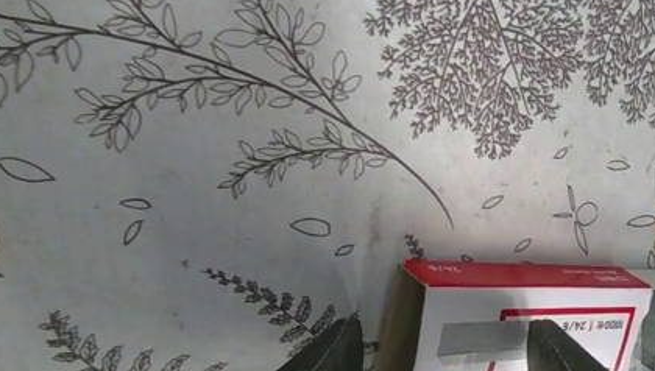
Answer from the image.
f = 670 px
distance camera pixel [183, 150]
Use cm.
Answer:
13.1 cm
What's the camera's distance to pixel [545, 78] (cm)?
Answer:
15.1 cm
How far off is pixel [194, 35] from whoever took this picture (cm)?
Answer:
12.7 cm
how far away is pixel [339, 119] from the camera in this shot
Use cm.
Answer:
13.9 cm
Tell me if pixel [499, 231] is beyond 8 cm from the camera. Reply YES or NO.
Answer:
YES
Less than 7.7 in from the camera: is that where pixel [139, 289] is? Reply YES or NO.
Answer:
YES
